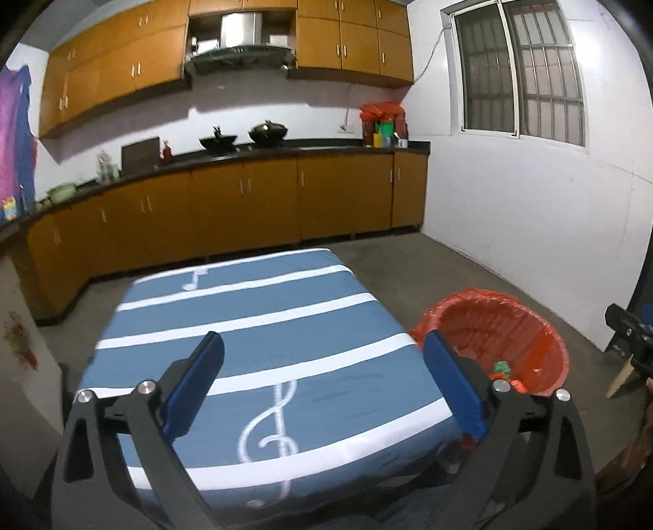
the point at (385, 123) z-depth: 209 cm
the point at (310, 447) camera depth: 21 cm
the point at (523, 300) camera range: 123 cm
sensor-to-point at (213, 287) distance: 52 cm
